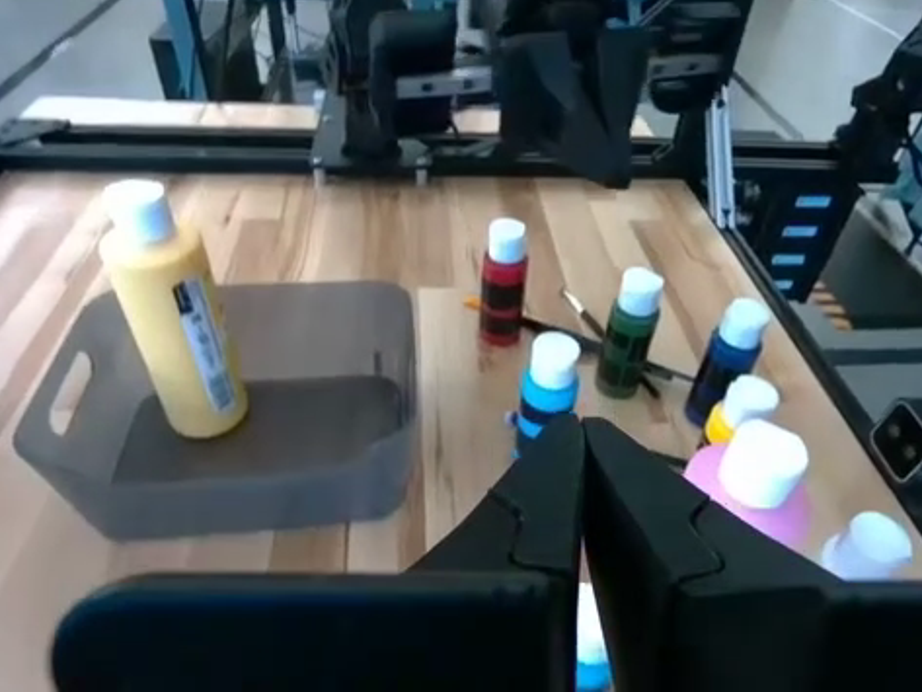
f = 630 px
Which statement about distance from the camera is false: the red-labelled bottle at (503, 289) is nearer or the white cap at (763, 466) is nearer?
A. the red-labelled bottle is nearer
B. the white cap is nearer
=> A
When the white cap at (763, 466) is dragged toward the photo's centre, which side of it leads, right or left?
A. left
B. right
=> A
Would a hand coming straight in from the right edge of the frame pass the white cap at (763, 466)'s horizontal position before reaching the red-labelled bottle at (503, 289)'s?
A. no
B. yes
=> B
